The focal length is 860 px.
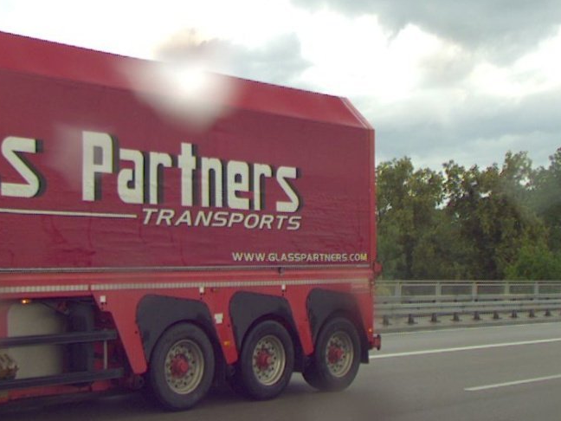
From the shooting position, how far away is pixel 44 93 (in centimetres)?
833

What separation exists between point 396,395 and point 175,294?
10.7 feet

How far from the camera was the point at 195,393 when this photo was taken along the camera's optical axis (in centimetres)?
955

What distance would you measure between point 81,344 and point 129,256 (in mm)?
1064

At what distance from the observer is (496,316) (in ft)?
98.7

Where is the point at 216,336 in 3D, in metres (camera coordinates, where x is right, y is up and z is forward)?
(-0.74, -1.40, 9.88)

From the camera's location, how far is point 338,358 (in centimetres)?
1152

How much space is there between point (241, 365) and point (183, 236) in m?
1.77

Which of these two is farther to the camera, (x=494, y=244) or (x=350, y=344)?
(x=494, y=244)

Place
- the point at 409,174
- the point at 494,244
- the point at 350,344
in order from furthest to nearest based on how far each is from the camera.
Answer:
the point at 409,174
the point at 494,244
the point at 350,344

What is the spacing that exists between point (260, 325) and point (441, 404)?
2.27 metres

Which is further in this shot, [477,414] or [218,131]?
[218,131]

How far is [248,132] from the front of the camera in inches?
412

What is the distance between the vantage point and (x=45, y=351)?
8494 millimetres

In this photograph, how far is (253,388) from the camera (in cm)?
1106

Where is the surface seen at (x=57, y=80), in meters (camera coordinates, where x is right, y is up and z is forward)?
(-2.21, 1.24, 8.45)

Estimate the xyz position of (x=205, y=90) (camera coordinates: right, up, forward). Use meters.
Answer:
(-0.88, 1.33, 10.07)

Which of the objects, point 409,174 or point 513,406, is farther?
point 409,174

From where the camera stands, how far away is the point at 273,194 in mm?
10770

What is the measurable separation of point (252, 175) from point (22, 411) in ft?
12.5

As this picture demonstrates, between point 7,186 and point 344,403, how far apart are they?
4521mm

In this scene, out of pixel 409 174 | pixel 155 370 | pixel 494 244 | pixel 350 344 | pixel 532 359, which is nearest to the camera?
pixel 155 370

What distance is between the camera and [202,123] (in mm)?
9903
